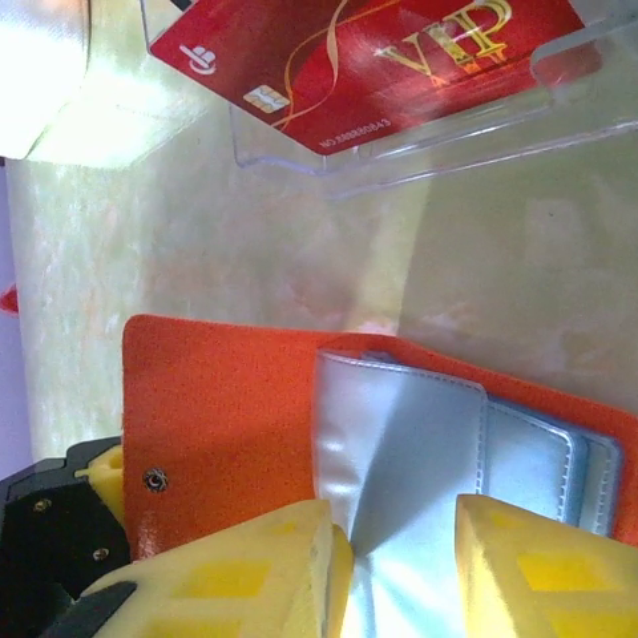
Input: Report the depth value at the red credit card at (x=343, y=73).
Output: Roughly 113 millimeters
Input: vertical offset, wrist-cam image, gripper line to the red credit card at (x=343, y=73)
Output: Up by 74 millimeters
Input: How far should you strafe to line up with the red credit card at (x=343, y=73)?
Output: Left by 11 millimeters
